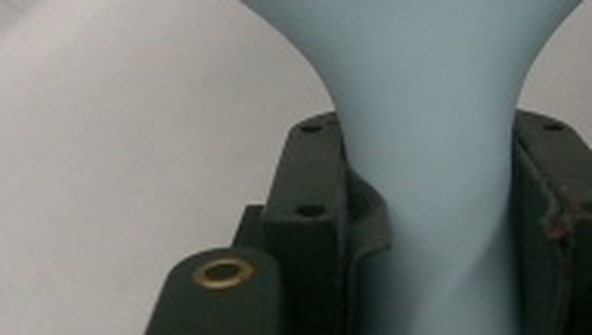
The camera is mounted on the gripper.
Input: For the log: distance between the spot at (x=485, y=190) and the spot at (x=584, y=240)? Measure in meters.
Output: 0.021 meters
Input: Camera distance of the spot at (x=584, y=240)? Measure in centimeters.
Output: 7.5 centimeters
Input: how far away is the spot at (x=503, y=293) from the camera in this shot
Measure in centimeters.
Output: 9.1 centimeters
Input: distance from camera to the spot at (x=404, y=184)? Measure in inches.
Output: 3.8 inches
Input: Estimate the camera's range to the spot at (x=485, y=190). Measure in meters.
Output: 0.094 meters
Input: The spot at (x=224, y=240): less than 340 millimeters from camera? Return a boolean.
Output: true
